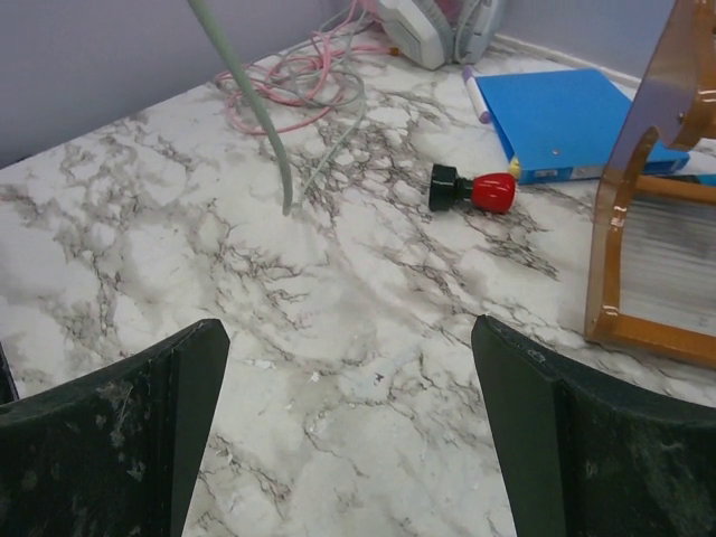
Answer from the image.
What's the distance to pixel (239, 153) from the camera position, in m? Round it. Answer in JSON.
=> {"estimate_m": 0.51}
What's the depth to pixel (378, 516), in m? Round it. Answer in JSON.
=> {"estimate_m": 0.26}
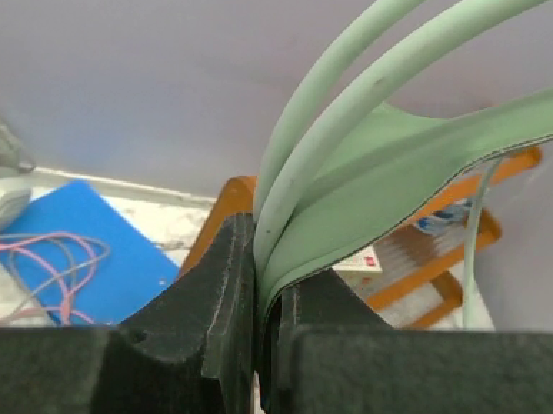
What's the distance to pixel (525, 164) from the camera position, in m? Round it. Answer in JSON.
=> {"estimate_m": 0.75}
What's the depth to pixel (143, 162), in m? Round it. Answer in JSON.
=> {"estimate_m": 0.81}
